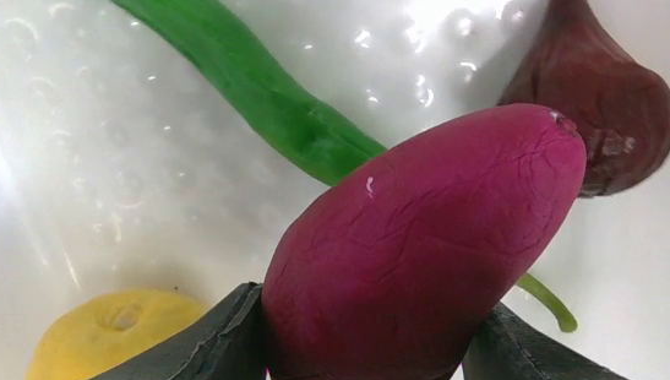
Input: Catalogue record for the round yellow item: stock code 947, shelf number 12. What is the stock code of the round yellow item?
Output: The stock code of the round yellow item is 947.
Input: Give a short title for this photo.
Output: Gripper Holding Magenta Produce
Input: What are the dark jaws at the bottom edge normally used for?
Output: Gripping and picking up objects
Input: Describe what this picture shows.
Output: A dark gripper holds a smooth magenta, oval fruit- or vegetable-like object above a shiny white surface, with a long green pod, a dark brown bulb-shaped item and a round yellow item nearby.
Input: The smooth magenta toy fruit at pixel (423, 262) is how far from the green chili at pixel (227, 54)?
Output: 10.4 cm
